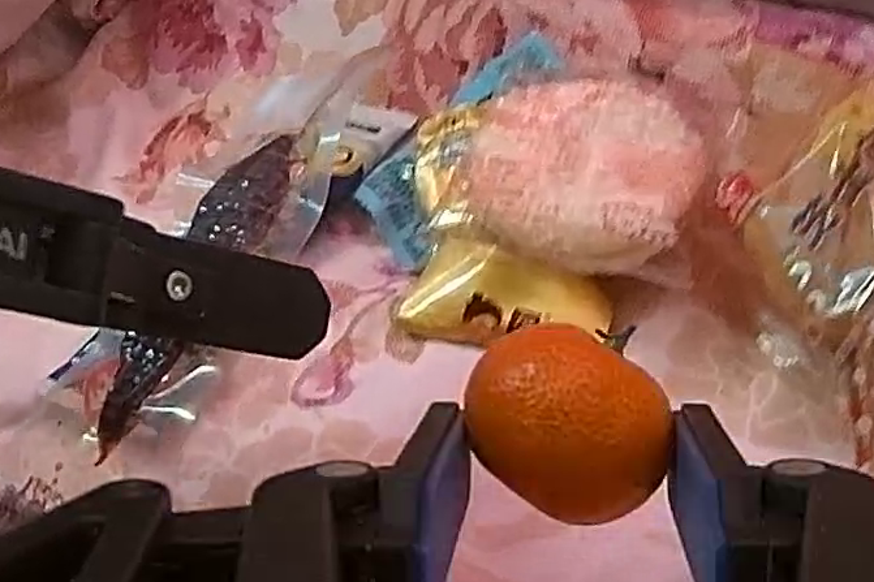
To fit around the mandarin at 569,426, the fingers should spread 31 mm.
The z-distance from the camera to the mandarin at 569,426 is 127 mm.
